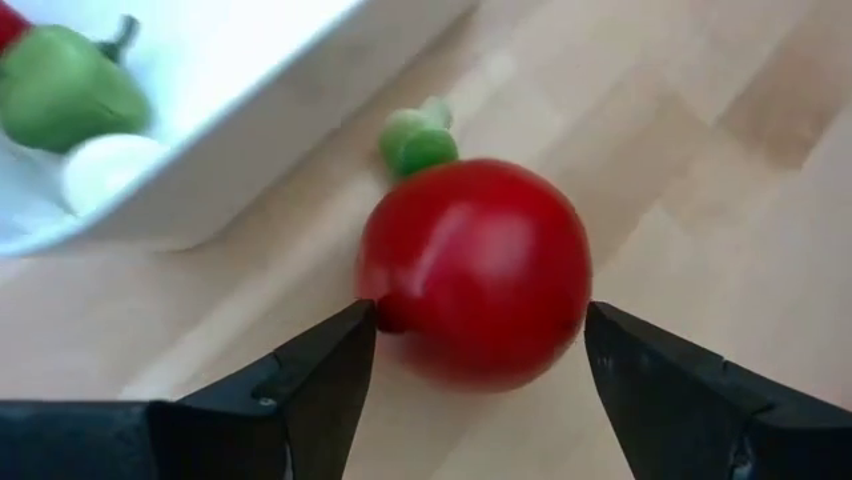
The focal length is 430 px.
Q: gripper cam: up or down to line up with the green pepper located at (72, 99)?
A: up
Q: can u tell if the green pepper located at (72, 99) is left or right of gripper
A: left
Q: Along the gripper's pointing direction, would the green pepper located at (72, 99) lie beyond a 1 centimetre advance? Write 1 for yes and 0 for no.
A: 1
